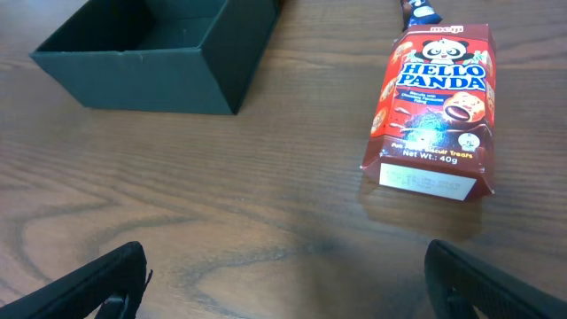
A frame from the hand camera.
### Seen from the camera, which is farther off, the spot at pixel <389, 277> or the spot at pixel <340, 108>?
the spot at pixel <340, 108>

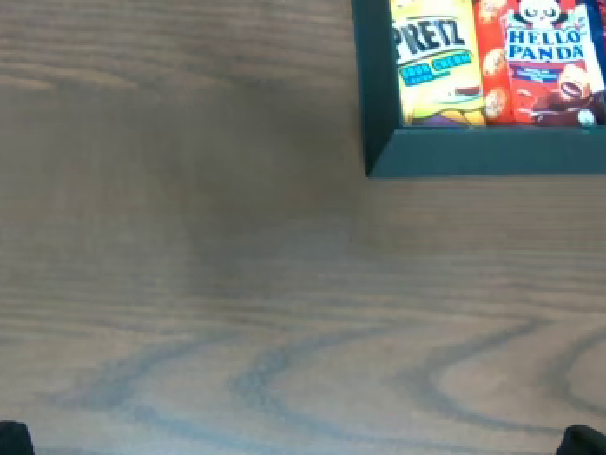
### Seen from the camera, which is farther off, the spot at pixel <396, 454> or the spot at pixel <513, 207>?
the spot at pixel <513, 207>

